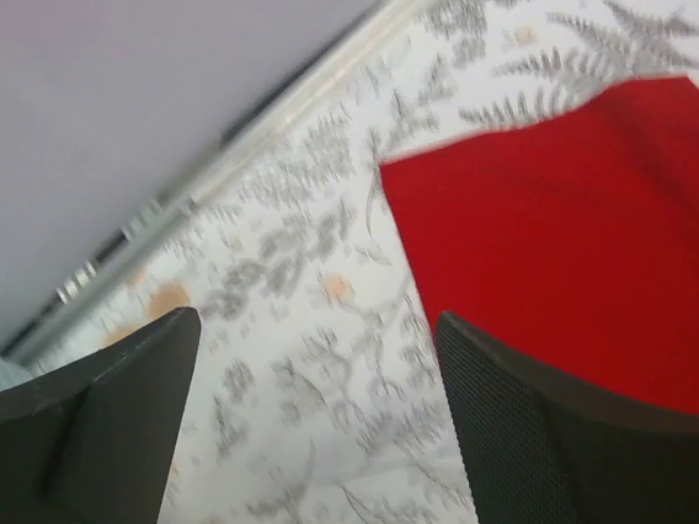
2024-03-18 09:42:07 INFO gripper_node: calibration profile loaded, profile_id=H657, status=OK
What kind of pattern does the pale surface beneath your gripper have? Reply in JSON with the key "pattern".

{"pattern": "floral and leafy"}

What's the left-right separation from the fingertips to the spot at [574, 233]?

123 mm to the right

How far away from the viewer does the spot at [574, 233] sit?

228 mm

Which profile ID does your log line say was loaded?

The log line says profile H657 was loaded.

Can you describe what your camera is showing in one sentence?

I see my two dark gripper fingers above a white surface printed with flowers and leaves, with a red cloth on the right and a metallic rail beside a plain grey area at the upper left.

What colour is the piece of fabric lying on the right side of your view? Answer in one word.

Red

